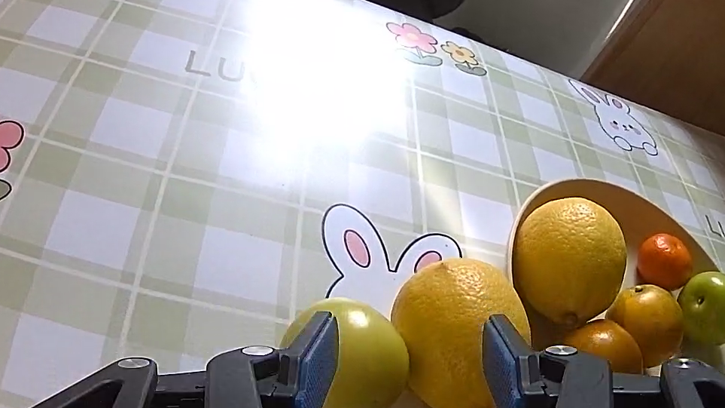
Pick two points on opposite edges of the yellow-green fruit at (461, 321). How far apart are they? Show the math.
True span ≈ 5.8 cm
Edge pixels: (422, 400), (490, 265)
Span in pixels = √((490 − 422)² + (400 − 265)²) = 151 px
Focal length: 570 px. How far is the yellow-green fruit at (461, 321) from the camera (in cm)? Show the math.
Distance = focal length × true span / span in pixels = 570 × 5.8 / 151 = 21.9 cm
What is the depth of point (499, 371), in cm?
12.0
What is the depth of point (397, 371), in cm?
18.8
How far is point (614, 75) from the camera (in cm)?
65.2
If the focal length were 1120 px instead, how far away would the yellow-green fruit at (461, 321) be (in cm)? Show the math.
Distance = focal length × true span / span in pixels = 1120 × 5.8 / 151 = 43.0 cm
